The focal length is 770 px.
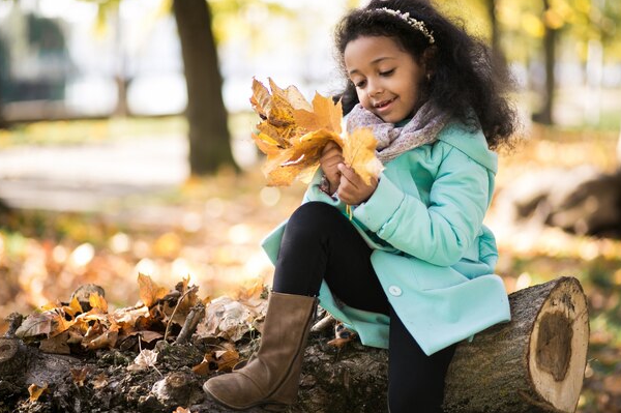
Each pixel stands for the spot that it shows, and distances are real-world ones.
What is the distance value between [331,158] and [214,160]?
27.5 feet

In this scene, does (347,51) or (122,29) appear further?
(122,29)

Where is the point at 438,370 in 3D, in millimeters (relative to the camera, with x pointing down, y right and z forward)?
(541, 423, 2543)

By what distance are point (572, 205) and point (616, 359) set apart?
3.31 meters

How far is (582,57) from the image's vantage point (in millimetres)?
23234

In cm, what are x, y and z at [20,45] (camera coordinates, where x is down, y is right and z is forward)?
(-577, -1038, 2748)

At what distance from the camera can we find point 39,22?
1120 inches

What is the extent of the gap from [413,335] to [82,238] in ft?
17.4

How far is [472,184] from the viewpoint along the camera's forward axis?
2.67m

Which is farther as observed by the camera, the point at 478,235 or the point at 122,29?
the point at 122,29

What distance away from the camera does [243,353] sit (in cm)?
283

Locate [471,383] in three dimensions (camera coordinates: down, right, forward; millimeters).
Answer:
(606, 551, 2631)

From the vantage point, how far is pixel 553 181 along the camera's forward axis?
323 inches

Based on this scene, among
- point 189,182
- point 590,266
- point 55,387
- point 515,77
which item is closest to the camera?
point 55,387

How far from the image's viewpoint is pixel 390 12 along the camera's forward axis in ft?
9.03

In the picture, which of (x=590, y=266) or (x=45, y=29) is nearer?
(x=590, y=266)

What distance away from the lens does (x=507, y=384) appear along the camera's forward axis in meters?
2.59

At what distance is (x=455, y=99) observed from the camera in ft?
9.03

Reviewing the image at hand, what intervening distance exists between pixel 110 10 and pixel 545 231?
5.78 metres

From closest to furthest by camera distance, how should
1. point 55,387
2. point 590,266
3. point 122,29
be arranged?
point 55,387 → point 590,266 → point 122,29

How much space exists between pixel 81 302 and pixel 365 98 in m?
1.40

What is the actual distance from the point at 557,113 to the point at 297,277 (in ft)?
88.4

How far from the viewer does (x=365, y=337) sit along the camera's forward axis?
9.03 ft
